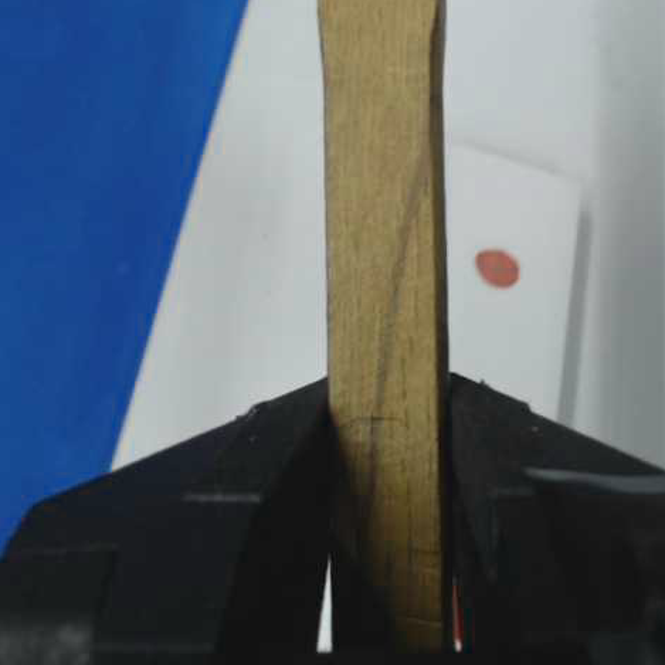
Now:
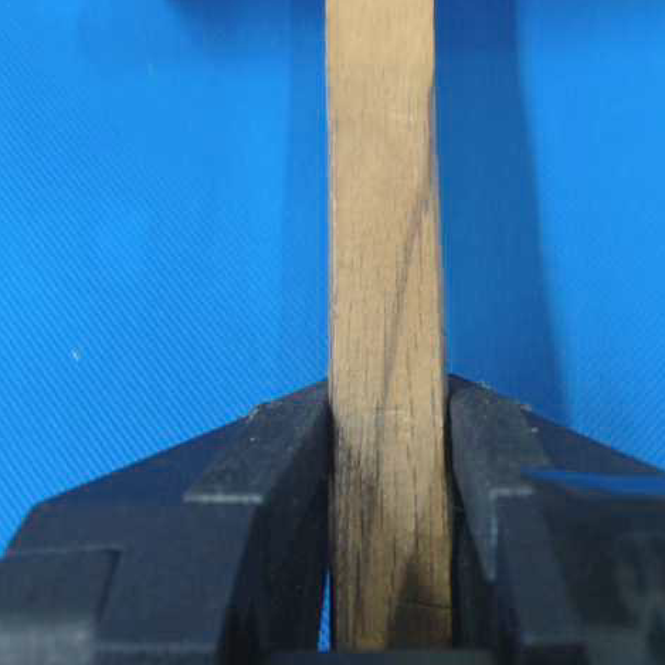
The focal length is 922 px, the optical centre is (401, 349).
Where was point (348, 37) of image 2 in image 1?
out of view
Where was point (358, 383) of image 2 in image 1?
moved
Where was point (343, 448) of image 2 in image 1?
moved
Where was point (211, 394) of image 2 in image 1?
out of view
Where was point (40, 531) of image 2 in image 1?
on the gripper
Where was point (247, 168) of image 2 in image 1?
out of view
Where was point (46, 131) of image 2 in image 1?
out of view
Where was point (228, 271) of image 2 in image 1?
out of view
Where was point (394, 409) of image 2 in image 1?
moved
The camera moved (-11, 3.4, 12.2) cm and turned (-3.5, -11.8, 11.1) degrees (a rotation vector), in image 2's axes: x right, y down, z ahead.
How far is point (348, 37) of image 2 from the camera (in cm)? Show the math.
Same point in image 1: out of view, so can't triangulate
Estimated depth ≈ 14.3 cm
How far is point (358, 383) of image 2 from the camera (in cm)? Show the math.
Same point in image 1: it moved, so can't triangulate
Estimated depth ≈ 13.3 cm
